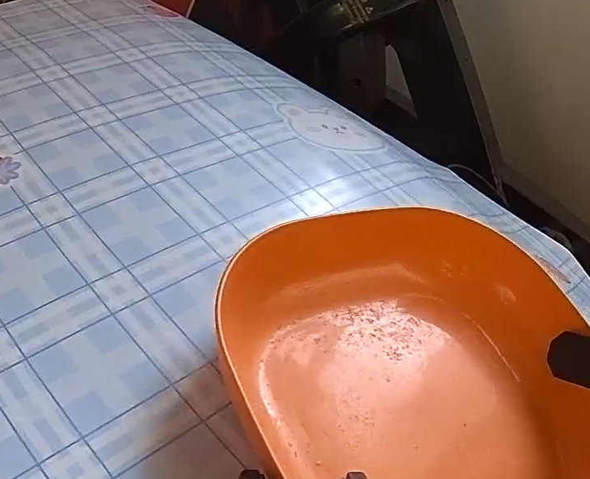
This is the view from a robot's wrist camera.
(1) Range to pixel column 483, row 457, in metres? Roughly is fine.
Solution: The camera is 0.20 metres from pixel column 483, row 457.
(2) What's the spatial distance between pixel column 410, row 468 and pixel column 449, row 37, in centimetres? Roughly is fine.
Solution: About 52 centimetres, straight-line.
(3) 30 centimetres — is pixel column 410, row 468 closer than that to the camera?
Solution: Yes.
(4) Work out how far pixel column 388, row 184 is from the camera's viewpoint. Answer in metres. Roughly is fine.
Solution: I'd estimate 0.33 metres.
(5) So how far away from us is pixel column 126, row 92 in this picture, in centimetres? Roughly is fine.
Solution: I'd estimate 32 centimetres.
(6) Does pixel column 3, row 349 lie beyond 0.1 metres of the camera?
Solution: Yes.
